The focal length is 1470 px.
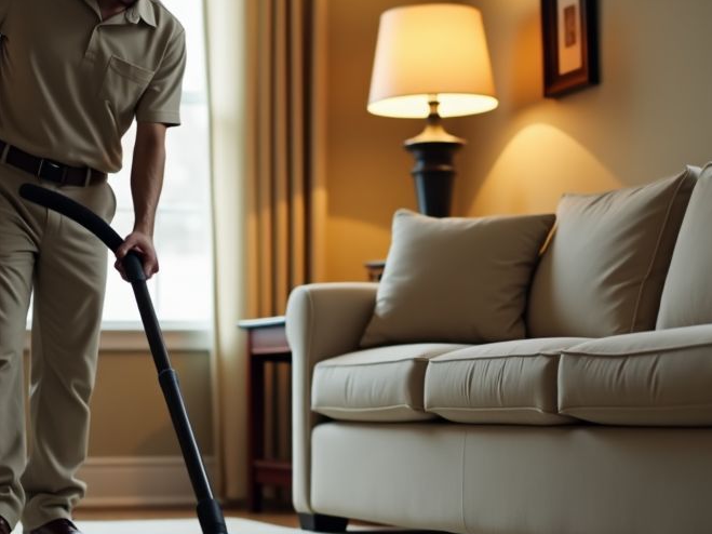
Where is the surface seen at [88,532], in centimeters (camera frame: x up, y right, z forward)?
(-70, -71, 388)

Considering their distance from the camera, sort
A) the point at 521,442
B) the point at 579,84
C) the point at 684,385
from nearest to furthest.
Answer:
the point at 684,385 < the point at 521,442 < the point at 579,84

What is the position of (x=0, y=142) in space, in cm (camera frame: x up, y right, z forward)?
(27, -77, 313)

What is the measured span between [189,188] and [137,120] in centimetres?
226

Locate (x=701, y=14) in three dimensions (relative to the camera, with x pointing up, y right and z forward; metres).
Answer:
(0.71, 0.96, 4.18)

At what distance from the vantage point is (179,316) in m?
5.51

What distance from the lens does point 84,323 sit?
3249 mm

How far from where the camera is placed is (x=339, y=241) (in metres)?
5.66

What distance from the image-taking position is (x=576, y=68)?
4.78m

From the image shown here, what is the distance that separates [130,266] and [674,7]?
2.09 metres

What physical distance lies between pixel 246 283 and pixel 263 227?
0.72ft

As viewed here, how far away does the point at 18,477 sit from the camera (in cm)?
313

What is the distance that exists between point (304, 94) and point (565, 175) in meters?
1.17

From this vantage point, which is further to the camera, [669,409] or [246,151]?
[246,151]

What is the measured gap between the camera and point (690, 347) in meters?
2.51

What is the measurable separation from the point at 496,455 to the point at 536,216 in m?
0.98

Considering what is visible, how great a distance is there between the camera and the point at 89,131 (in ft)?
10.5

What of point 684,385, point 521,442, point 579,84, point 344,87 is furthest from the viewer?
point 344,87

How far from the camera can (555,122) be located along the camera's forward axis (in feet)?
16.2

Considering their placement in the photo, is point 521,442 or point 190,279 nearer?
point 521,442

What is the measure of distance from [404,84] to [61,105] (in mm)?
1936

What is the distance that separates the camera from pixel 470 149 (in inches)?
220

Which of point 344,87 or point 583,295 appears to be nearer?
point 583,295
